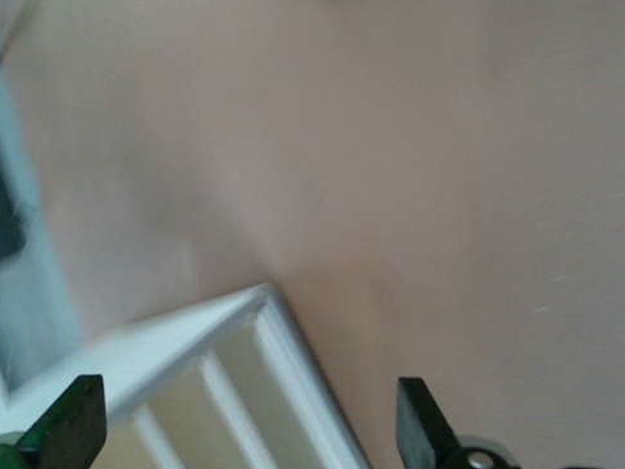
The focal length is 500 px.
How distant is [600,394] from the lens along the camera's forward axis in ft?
1.03

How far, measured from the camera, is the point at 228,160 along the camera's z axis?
0.43 metres

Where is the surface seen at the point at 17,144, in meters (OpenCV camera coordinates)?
(-0.422, -0.129, 0.678)

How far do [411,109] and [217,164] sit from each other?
0.648ft

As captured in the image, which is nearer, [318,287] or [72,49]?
[318,287]

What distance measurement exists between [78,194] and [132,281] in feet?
0.44

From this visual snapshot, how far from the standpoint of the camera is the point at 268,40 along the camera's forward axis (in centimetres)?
35.9

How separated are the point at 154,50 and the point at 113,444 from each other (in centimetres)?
32.5

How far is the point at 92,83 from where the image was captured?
0.51 metres

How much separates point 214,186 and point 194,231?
2.66 inches

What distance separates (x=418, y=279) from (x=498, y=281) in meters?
0.06

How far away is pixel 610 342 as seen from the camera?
29.9cm

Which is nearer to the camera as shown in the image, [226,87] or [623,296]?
[623,296]

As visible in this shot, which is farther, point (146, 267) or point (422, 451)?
point (146, 267)

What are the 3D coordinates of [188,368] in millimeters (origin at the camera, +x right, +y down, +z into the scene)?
(-95, 103, 379)

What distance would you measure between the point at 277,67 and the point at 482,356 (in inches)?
9.99

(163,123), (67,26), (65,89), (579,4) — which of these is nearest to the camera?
(579,4)

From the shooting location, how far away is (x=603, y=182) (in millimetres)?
267

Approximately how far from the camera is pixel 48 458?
114 millimetres

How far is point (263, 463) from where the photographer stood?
411 mm

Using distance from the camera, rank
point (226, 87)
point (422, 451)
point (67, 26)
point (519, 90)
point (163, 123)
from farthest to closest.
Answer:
point (67, 26) > point (163, 123) > point (226, 87) > point (519, 90) > point (422, 451)

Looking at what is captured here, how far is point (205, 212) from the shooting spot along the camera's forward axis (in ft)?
1.57

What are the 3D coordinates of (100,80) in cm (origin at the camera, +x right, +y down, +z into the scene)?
(-22.2, -16.2, 50.1)
